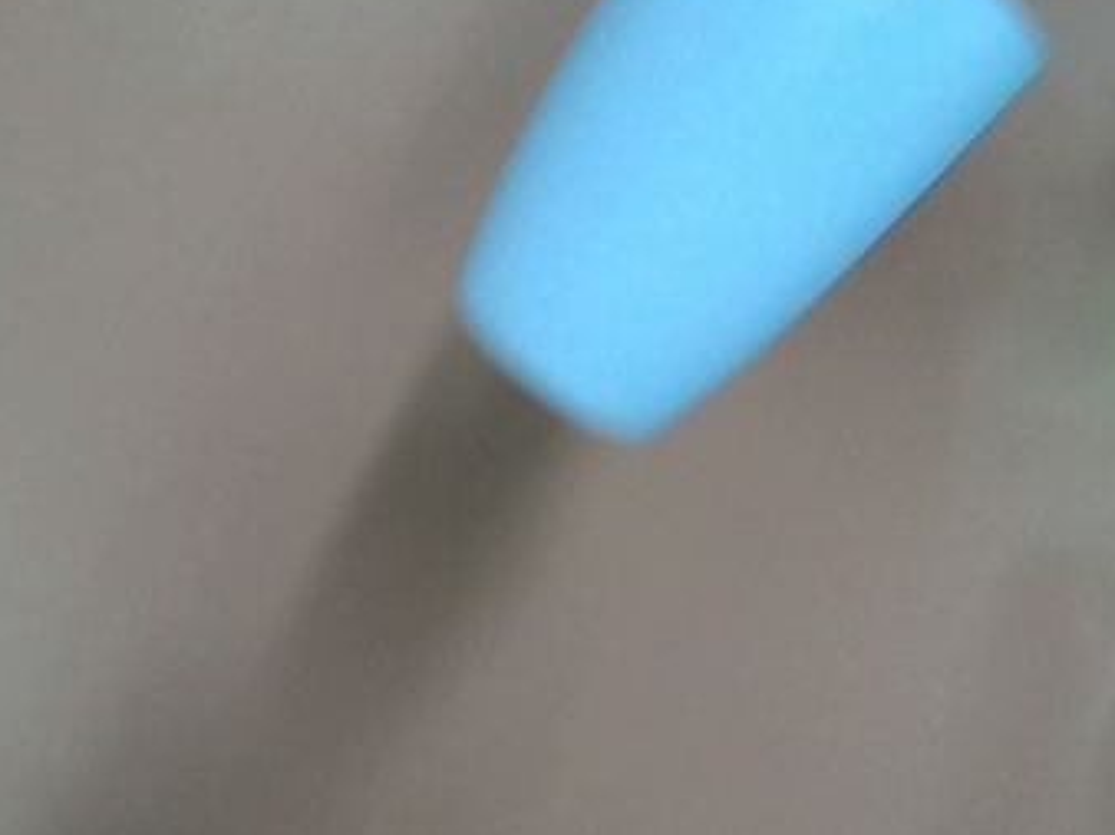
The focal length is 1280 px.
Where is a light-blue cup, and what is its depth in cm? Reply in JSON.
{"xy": [799, 47], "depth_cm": 23.8}
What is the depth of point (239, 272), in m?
0.551
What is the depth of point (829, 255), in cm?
26.3
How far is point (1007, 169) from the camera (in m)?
0.811
